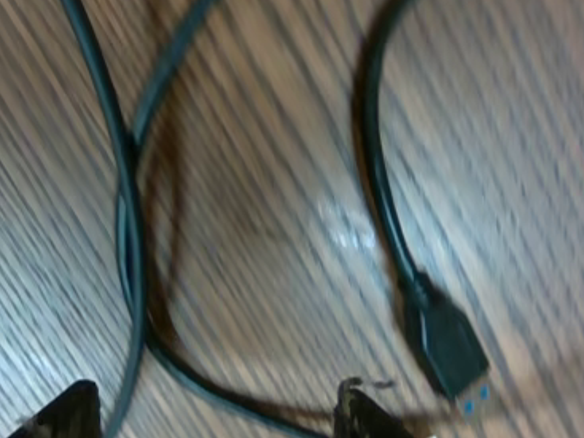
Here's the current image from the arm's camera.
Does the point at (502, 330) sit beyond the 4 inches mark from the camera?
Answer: Yes.
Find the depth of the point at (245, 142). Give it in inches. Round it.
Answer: 5 inches.
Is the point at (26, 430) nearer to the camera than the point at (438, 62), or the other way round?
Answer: The point at (26, 430).
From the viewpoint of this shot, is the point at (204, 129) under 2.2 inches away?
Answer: No.
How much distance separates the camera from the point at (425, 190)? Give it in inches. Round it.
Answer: 6 inches.
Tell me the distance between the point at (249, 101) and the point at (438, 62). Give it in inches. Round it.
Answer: 2 inches.
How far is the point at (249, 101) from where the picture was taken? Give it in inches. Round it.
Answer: 5 inches.
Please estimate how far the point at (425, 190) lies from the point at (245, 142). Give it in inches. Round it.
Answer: 2 inches.
